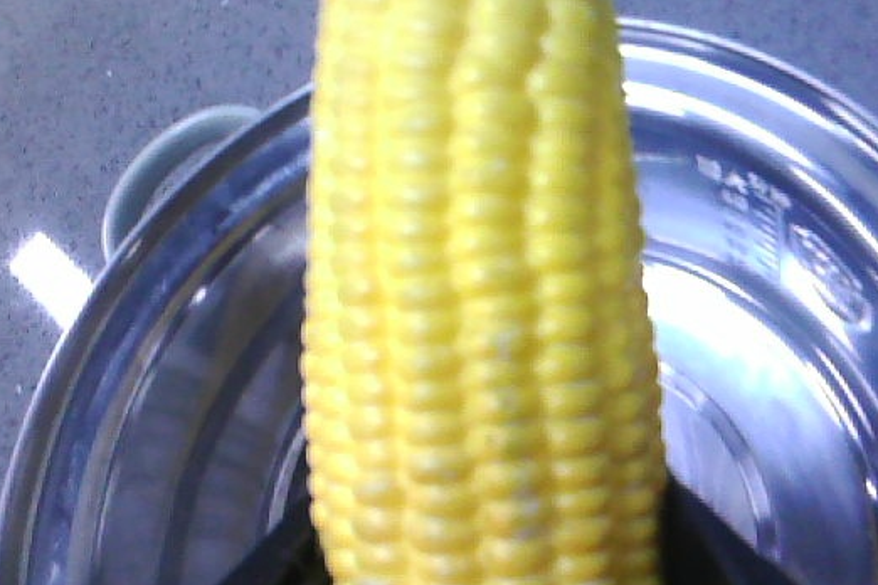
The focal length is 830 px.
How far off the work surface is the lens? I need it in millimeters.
300 mm
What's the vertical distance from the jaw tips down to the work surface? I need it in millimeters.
185 mm
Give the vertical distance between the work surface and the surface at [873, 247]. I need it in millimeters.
126 mm
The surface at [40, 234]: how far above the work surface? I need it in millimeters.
0 mm
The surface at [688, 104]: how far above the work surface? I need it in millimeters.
128 mm
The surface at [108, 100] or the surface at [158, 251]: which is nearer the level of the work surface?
the surface at [108, 100]
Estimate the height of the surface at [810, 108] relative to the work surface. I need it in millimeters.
136 mm
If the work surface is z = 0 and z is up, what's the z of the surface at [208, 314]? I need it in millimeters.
115 mm
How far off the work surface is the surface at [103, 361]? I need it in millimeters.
130 mm
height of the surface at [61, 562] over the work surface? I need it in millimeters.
124 mm
